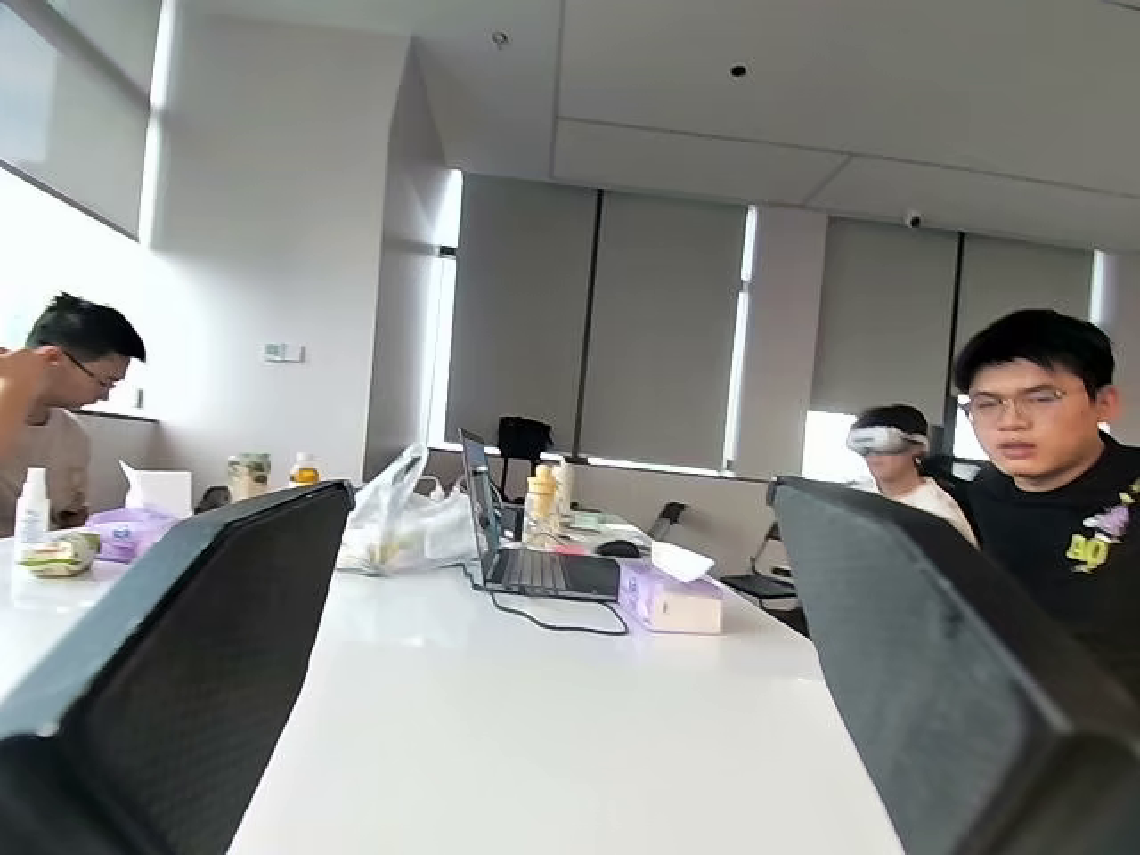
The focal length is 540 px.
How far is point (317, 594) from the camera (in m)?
0.089
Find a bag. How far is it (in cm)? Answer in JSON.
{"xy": [401, 529], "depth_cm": 86.8}
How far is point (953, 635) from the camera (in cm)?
5.7
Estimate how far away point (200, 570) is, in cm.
6.4
